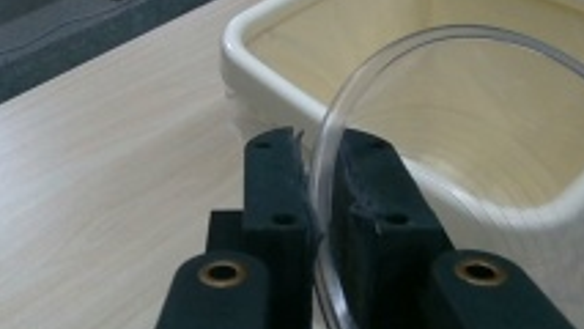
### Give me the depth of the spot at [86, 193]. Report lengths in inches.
That's 15.3 in.

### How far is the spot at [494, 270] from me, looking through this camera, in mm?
Approximately 75 mm.

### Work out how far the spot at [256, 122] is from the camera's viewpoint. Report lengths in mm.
I'd estimate 247 mm.

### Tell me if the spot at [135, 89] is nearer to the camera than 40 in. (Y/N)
Y.

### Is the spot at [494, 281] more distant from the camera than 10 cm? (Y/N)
N.

